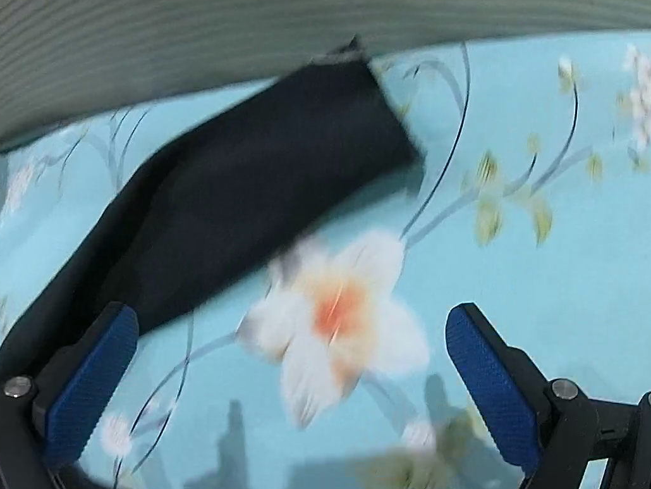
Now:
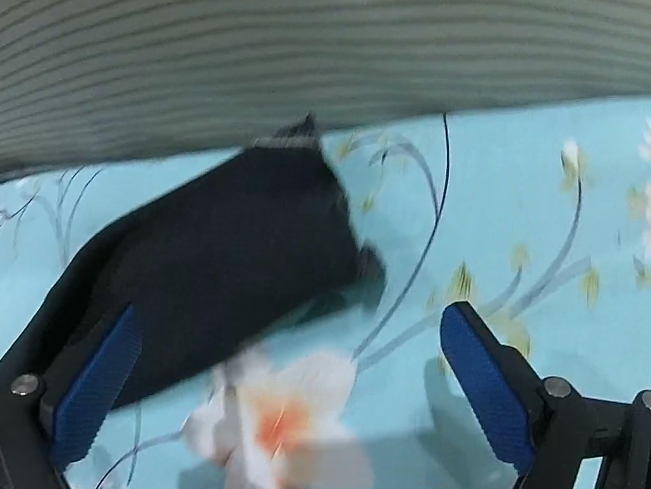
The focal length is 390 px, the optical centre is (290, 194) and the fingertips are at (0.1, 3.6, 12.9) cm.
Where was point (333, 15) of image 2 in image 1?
out of view
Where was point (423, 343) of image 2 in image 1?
[461, 220]
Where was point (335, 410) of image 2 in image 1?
[388, 287]
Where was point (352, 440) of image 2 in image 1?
[406, 314]
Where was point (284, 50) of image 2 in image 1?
out of view
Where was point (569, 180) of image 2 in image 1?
[566, 87]
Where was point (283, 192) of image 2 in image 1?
[332, 102]
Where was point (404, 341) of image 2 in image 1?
[445, 217]
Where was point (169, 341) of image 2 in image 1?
[222, 250]
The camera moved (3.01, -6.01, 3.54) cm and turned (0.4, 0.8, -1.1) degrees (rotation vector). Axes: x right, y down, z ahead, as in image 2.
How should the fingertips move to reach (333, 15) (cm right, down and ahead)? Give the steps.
Same point in image 1: out of view, so can't triangulate
Depth by eye ≈ 18.1 cm
Right of the camera ≈ 2.1 cm
Down from the camera ≈ -9.0 cm
Offset = (right, down, depth) − fingertips = (2.1, -9.0, 18.1) − (0.1, 3.6, 12.9) = (2.0, -12.6, 5.2) cm
Between the fingers? no
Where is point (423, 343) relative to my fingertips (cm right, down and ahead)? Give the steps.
Same point in image 1: (461, 220)
Lens distortion: too large to triangulate
Depth by eye ≈ 18.7 cm
Right of the camera ≈ 7.0 cm
Down from the camera ≈ 7.9 cm
Offset = (right, down, depth) − fingertips = (7.0, 7.9, 18.7) − (0.1, 3.6, 12.9) = (6.9, 4.3, 5.8) cm
Between the fingers? no
